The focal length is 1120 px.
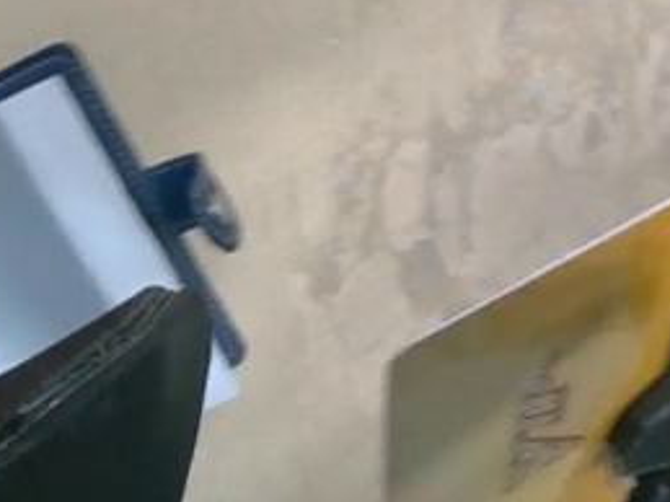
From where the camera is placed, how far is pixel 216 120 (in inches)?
14.10

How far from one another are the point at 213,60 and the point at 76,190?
9.6 cm

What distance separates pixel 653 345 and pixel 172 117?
21.3 cm

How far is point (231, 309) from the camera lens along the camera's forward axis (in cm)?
35.6

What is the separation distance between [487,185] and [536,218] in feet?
0.104

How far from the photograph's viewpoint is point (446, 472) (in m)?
0.153

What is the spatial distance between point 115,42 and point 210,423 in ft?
0.383

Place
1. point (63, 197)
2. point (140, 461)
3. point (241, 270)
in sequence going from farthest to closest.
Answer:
point (241, 270) → point (63, 197) → point (140, 461)

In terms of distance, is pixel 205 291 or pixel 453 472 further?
pixel 205 291

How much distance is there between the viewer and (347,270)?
0.388 m

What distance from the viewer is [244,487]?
0.355m

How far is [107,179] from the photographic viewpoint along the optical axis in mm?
282

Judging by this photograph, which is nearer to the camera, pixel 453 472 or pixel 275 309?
pixel 453 472

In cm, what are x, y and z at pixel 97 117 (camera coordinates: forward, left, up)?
(29.4, 6.0, 3.5)

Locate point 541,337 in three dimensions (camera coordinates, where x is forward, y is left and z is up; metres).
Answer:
(0.145, -0.027, -0.011)

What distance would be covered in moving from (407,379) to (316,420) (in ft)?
0.808

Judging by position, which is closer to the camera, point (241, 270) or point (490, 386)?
point (490, 386)

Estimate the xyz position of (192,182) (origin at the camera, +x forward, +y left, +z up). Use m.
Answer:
(0.302, 0.036, 0.019)

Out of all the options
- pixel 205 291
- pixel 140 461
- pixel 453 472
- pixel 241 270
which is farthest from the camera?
pixel 241 270

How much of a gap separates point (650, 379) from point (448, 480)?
0.041 metres

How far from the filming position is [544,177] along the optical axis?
1.510 feet

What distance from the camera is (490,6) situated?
0.447 metres

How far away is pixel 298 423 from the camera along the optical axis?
37.0 centimetres
